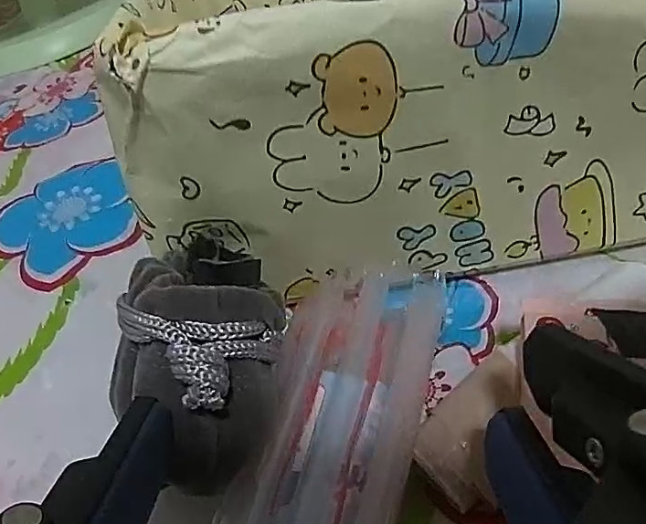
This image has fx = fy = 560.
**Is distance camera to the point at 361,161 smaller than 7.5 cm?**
No.

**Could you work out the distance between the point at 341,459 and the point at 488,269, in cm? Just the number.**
8.8

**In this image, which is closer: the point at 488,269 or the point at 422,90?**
point at 422,90

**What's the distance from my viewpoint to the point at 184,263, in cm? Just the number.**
14.5

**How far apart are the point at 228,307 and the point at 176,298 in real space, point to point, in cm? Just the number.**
1.2

